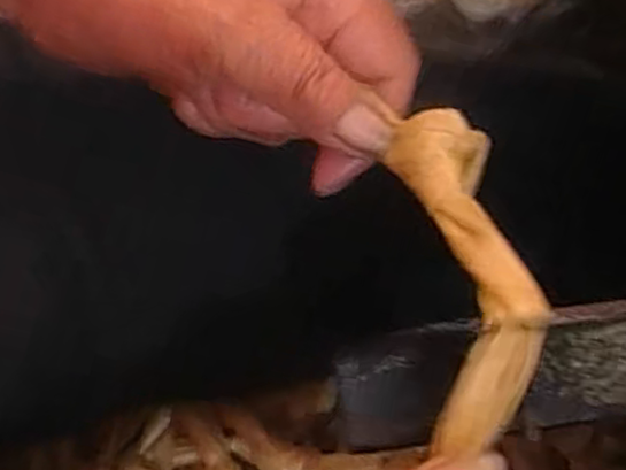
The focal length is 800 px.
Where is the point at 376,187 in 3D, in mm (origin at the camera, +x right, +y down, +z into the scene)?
(24, -18, 299)

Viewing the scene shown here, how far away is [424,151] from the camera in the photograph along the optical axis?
21.7 cm

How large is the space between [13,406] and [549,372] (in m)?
0.23

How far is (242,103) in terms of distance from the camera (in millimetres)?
238

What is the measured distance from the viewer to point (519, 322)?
0.604 feet

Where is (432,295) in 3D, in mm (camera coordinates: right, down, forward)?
(44, 22, 298)

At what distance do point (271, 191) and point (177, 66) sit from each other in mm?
94

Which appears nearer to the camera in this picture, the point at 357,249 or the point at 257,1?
the point at 257,1

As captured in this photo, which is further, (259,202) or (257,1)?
(259,202)

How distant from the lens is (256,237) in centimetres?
30.6

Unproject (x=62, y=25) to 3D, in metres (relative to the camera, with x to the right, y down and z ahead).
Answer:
(-0.070, -0.059, 0.223)

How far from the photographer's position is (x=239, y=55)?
0.692 ft

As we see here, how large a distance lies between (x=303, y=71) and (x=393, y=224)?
0.10m

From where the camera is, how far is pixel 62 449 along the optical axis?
0.38 metres

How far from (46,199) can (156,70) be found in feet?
0.31

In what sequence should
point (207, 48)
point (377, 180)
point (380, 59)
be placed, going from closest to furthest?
point (207, 48) → point (380, 59) → point (377, 180)

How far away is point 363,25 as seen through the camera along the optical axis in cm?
22.7

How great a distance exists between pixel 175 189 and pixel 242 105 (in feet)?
0.24

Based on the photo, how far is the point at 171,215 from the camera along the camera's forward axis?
30.3 cm

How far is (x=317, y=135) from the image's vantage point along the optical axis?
23.5cm

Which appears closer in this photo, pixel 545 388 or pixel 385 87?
pixel 545 388

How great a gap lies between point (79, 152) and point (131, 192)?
0.93 inches

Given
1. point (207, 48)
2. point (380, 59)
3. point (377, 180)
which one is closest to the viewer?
point (207, 48)
